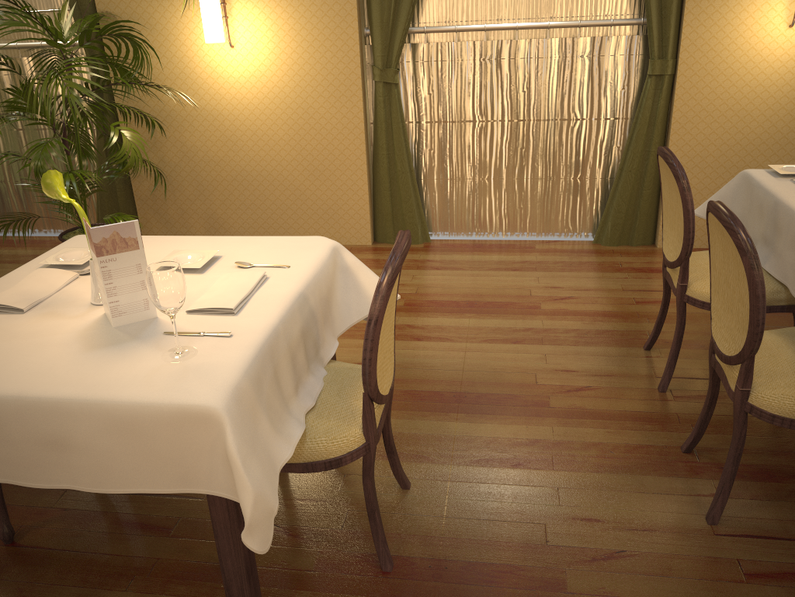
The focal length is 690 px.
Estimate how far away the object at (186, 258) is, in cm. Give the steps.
Endpoints: (162, 258), (211, 258)
True span ≈ 15.9 cm
Apparent span = 211 - 162 = 49 px
Depth = focal length * true span / apparent span = 690 * 15.9 / 49 = 223.9 cm
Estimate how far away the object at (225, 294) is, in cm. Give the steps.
Endpoints: (186, 311), (265, 272)
True span ≈ 25.4 cm
Apparent span = sqrt((265 - 186)^2 + (311 - 272)^2) = 88 px
Depth = focal length * true span / apparent span = 690 * 25.4 / 88 = 199.2 cm
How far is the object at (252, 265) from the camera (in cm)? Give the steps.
Endpoints: (235, 263), (289, 267)
True span ≈ 17.4 cm
Apparent span = sqrt((289 - 235)^2 + (267 - 263)^2) = 54 px
Depth = focal length * true span / apparent span = 690 * 17.4 / 54 = 222.3 cm
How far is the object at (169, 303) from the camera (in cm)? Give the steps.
Endpoints: (162, 260), (178, 362)
True span ≈ 24.1 cm
Apparent span = sqrt((178 - 162)^2 + (362 - 260)^2) = 103 px
Depth = focal length * true span / apparent span = 690 * 24.1 / 103 = 161.4 cm
